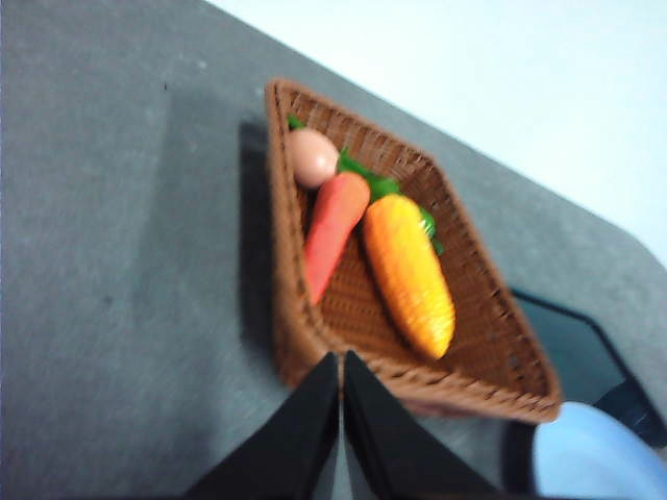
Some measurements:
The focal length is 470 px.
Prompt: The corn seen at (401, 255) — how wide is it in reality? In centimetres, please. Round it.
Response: Something like 5 cm.

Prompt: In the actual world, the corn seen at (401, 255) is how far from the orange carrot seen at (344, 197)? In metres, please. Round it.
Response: Approximately 0.06 m.

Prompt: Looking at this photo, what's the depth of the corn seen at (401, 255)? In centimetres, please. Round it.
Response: 34 cm from the camera.

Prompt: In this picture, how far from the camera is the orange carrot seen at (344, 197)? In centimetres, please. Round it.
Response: Maybe 35 cm.

